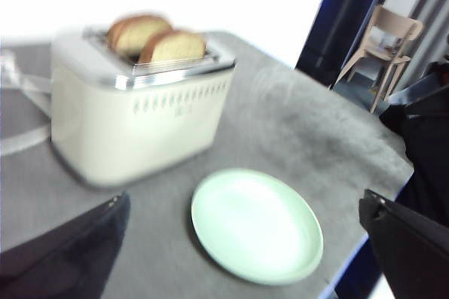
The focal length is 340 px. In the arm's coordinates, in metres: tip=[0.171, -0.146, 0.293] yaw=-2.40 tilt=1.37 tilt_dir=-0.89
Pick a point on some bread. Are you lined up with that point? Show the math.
Bread: at (171, 45)
Spot straight below the gripper: below the image
Offset right in the image ≈ -0.082 m
Offset up in the image ≈ 0.343 m
Image right, in the arm's axes = (cos(yaw), sin(yaw)) = (cos(-2.40), sin(-2.40)) = (-0.737, -0.675)
Image up, in the arm's axes = (-sin(yaw), cos(yaw)) = (0.675, -0.737)
Move = offset right × image right + offset up × image up = -0.082 × (-0.737, -0.675) + 0.343 × (0.675, -0.737) = (0.292, -0.197) m
Goal = tip + move = (0.171, -0.146) + (0.292, -0.197) = (0.463, -0.343) m
Length of the move = √(0.292² + (-0.197)²) = 0.352 m
Lined up (within 0.02 m)? 0.352 ≥ 0.02, so no
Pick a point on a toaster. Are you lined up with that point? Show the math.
Toaster: at (128, 117)
Spot straight below the gripper: below the image
Offset right in the image ≈ -0.109 m
Offset up in the image ≈ 0.272 m
Image right, in the arm's axes = (cos(yaw), sin(yaw)) = (cos(-2.40), sin(-2.40)) = (-0.737, -0.675)
Image up, in the arm's axes = (-sin(yaw), cos(yaw)) = (0.675, -0.737)
Move = offset right × image right + offset up × image up = -0.109 × (-0.737, -0.675) + 0.272 × (0.675, -0.737) = (0.264, -0.127) m
Goal = tip + move = (0.171, -0.146) + (0.264, -0.127) = (0.435, -0.273) m
Length of the move = √(0.264² + (-0.127)²) = 0.293 m
Lined up (within 0.02 m)? 0.293 ≥ 0.02, so no
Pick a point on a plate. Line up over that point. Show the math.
Plate: at (255, 226)
Spot straight below the gripper: below the image
Offset right in the image ≈ 0.093 m
Offset up in the image ≈ 0.254 m
Image right, in the arm's axes = (cos(yaw), sin(yaw)) = (cos(-2.40), sin(-2.40)) = (-0.737, -0.675)
Image up, in the arm's axes = (-sin(yaw), cos(yaw)) = (0.675, -0.737)
Move = offset right × image right + offset up × image up = 0.093 × (-0.737, -0.675) + 0.254 × (0.675, -0.737) = (0.103, -0.250) m
Goal = tip + move = (0.171, -0.146) + (0.103, -0.250) = (0.274, -0.396) m
Length of the move = √(0.103² + (-0.250)²) = 0.270 m
Lined up before moving (within 0.02 m)? 0.270 ≥ 0.02, so no
